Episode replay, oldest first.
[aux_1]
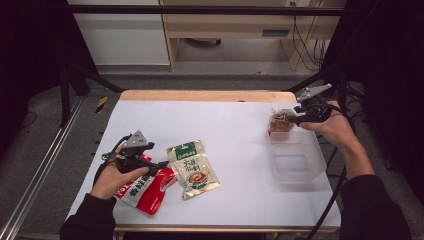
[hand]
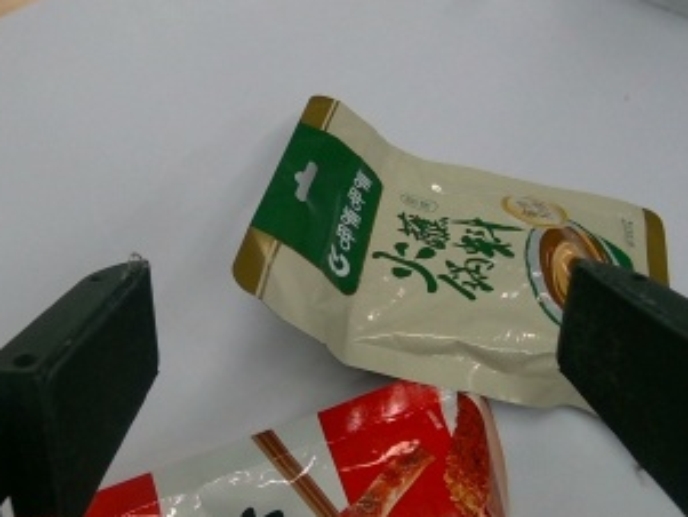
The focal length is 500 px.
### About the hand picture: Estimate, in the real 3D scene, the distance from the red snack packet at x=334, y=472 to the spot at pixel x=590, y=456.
Roughly 5.8 inches.

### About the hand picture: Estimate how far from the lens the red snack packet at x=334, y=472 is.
The camera is 7.6 inches from the red snack packet at x=334, y=472.

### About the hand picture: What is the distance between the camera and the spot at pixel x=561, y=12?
The spot at pixel x=561, y=12 sits about 15.7 inches away.

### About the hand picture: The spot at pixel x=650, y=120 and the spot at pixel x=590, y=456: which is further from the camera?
Farther: the spot at pixel x=650, y=120

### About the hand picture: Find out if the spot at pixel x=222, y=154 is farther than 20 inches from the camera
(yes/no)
No.

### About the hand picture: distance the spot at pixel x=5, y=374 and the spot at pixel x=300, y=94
Just about 12.8 inches.

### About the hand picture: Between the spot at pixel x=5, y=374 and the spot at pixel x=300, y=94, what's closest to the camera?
That's the spot at pixel x=5, y=374.

